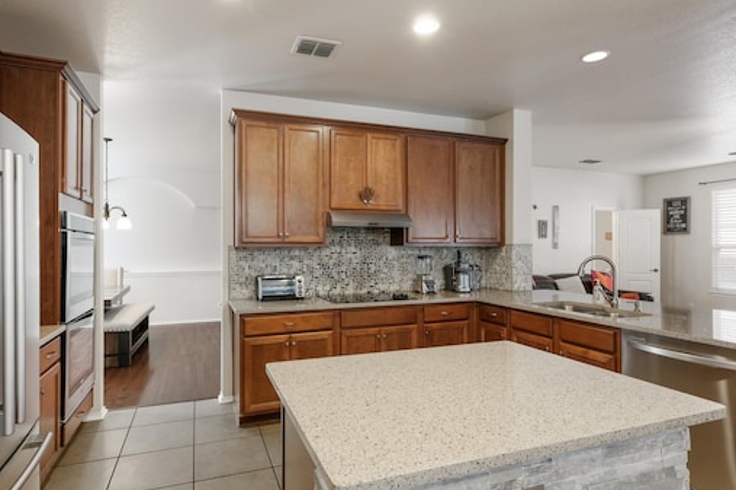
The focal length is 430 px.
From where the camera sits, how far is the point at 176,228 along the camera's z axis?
723 cm

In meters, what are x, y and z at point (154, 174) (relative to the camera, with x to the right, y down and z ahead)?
(-3.57, -1.17, 6.90)

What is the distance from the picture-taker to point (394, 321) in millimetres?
3427

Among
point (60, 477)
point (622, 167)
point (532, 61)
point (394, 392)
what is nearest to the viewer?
point (394, 392)

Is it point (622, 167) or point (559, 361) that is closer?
point (559, 361)

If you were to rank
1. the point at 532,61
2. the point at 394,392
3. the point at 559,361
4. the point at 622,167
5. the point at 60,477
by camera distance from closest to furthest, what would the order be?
1. the point at 394,392
2. the point at 559,361
3. the point at 60,477
4. the point at 532,61
5. the point at 622,167

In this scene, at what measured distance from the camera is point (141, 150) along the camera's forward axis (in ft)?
18.2

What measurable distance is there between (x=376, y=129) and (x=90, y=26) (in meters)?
2.17

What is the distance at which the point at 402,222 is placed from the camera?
146 inches

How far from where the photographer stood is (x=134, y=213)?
700 centimetres

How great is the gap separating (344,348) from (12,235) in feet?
8.05

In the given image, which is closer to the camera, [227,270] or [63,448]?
[63,448]

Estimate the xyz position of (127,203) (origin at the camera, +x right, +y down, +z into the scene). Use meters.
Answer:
(-4.08, -0.70, 6.95)

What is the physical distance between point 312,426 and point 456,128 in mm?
3884

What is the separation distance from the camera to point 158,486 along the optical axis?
2.27 meters

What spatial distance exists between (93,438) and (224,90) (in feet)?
9.13

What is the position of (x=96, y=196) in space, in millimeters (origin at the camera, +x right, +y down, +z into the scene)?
(-2101, -375, 3161)

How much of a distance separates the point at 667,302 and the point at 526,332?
217 inches

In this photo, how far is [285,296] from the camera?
3.48m

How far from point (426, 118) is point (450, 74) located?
993 millimetres

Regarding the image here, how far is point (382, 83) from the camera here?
3410 mm

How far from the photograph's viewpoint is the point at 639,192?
7.92 m

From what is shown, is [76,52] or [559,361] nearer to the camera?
[559,361]
